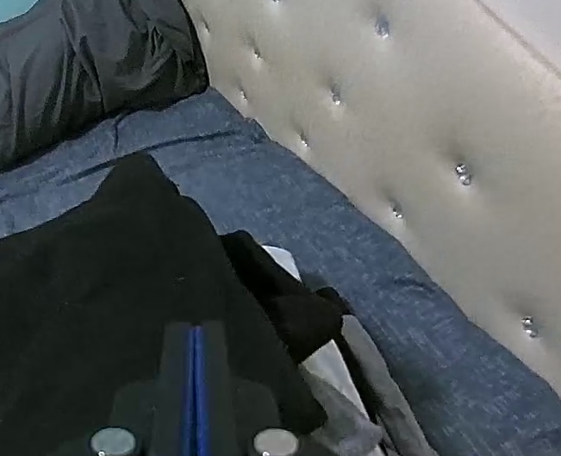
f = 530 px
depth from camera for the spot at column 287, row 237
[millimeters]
614 mm
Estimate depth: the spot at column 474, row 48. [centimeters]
34.0 cm
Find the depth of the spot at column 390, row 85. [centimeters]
45.2 cm
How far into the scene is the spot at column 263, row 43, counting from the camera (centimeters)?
66.6 cm
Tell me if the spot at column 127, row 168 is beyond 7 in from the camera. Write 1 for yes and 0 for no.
1
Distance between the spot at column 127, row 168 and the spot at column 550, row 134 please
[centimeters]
28.4 cm
